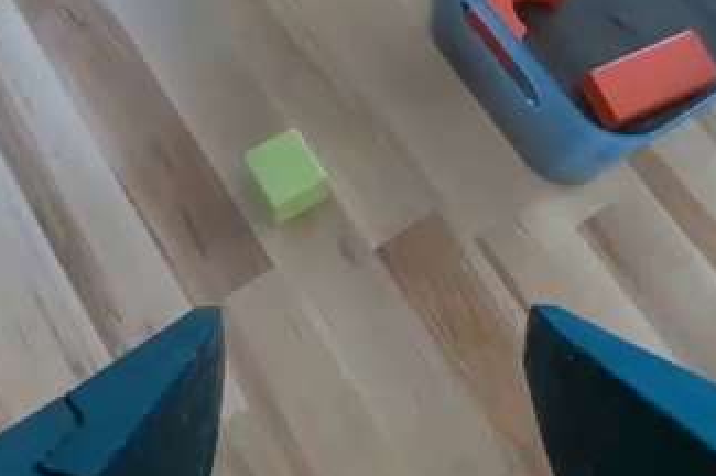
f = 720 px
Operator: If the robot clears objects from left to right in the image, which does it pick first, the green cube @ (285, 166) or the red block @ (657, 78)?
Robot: the green cube
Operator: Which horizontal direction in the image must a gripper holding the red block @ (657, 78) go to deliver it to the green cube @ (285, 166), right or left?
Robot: left
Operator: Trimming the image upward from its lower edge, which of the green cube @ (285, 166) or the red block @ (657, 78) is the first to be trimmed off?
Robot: the green cube
